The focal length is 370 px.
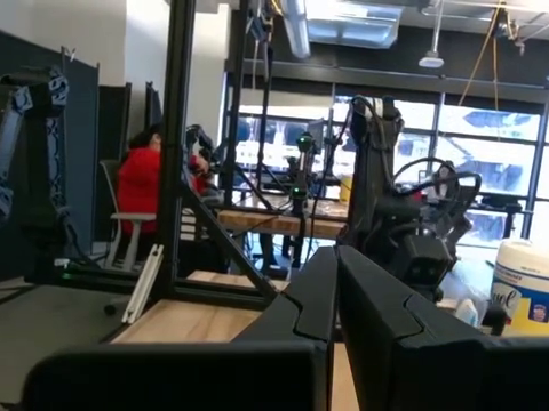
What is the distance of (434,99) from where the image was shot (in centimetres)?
417.2

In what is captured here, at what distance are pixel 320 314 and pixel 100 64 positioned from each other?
13.501 feet

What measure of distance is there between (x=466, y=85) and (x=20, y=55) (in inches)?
166.22

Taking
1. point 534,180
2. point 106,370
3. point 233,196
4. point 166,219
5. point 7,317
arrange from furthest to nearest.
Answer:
1. point 534,180
2. point 7,317
3. point 233,196
4. point 166,219
5. point 106,370

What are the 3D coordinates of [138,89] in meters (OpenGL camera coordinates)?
(-1.329, 1.150, -3.789)

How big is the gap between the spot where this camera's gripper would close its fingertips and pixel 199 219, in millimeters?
626

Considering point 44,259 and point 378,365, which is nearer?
point 378,365

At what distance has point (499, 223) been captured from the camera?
3995 mm

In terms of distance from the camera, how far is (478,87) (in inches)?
159.91

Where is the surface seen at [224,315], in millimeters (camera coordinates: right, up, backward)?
(-87, -198, -681)

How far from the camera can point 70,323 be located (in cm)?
233.1

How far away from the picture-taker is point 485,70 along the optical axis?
13.211 feet

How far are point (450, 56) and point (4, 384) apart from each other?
4.67 meters

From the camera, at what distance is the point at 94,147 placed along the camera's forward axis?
3570 mm

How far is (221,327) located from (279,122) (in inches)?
152.28

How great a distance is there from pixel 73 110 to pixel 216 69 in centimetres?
130.2

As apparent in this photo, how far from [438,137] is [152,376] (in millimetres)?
4675

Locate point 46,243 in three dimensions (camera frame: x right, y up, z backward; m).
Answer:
(-0.441, -0.074, -0.762)

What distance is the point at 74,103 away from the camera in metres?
3.29

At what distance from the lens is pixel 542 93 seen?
12.933ft

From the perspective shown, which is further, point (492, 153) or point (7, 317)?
point (492, 153)

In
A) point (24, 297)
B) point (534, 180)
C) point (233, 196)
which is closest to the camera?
point (233, 196)

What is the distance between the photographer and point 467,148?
164.30 inches

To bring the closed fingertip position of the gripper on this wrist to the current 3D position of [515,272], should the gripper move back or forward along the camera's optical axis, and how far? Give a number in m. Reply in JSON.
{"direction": "forward", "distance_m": 0.356}

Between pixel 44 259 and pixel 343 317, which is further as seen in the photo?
pixel 44 259

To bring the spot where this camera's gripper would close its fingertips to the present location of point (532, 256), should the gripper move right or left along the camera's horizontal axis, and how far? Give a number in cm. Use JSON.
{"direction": "right", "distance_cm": 31.7}

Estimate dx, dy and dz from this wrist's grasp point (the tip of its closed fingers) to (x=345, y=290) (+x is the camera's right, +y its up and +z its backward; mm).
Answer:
(-3, -3, 19)
